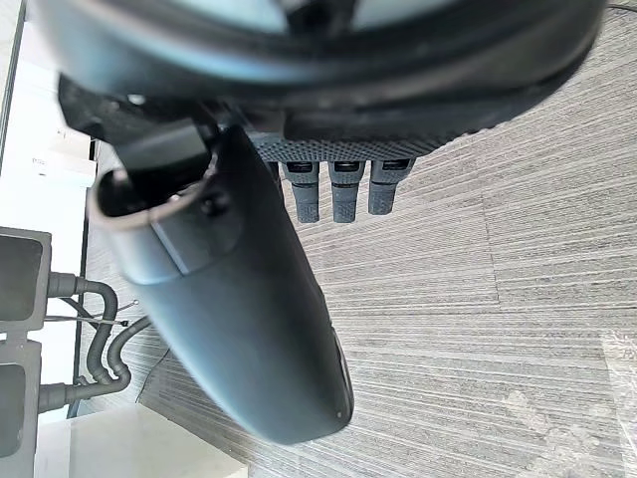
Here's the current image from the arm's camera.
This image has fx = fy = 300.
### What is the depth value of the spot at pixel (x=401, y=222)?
73.3 centimetres

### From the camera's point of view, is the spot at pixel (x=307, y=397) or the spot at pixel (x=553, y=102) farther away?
the spot at pixel (x=553, y=102)

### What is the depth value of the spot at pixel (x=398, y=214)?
73.8 centimetres

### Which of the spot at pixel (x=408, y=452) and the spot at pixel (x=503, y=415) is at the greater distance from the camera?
the spot at pixel (x=408, y=452)

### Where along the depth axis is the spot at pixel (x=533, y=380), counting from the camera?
53.7 centimetres

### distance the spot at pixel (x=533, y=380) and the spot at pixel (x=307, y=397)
63.4 centimetres

